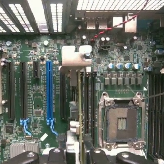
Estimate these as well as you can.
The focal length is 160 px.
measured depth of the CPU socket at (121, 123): 25.5 centimetres
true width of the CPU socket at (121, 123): 7.7 centimetres
